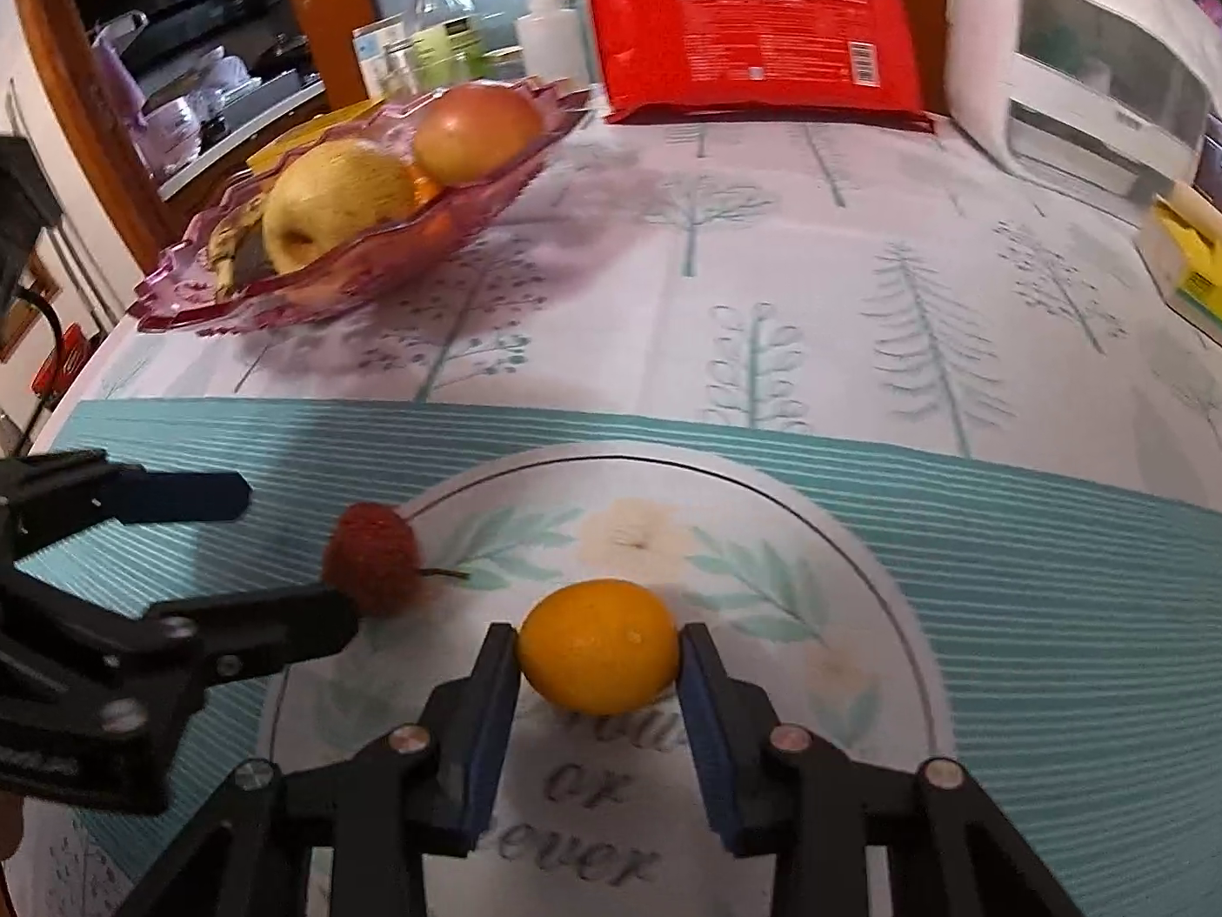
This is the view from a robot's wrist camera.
**10mm of clearance, enough for the small orange fruit at 599,647?**
No.

**what depth is the round floral placemat at 882,596 at
I need it in mm.**
135

**How far is it from the small orange fruit at 599,647 over to the round floral placemat at 882,596 (mm)?**
87

